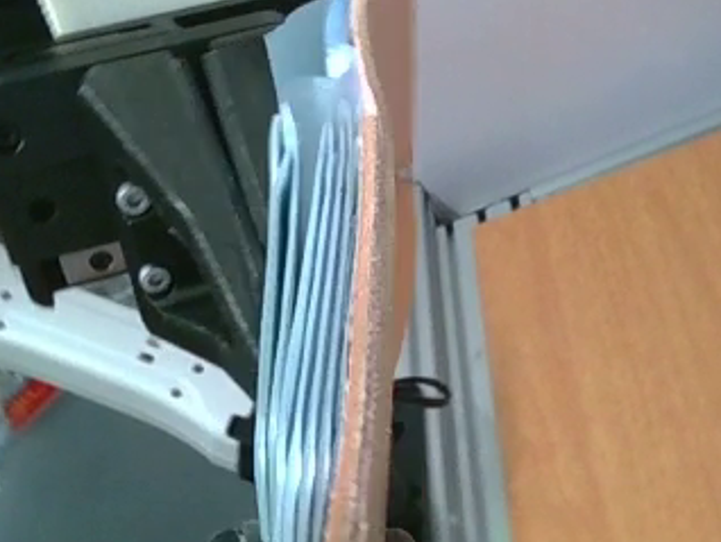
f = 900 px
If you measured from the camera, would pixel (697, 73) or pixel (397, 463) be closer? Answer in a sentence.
The closer one is pixel (397, 463).
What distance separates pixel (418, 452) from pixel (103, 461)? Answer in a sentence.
My estimate is 31.4 cm.
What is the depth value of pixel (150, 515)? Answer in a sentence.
The camera is 69.8 cm from pixel (150, 515).
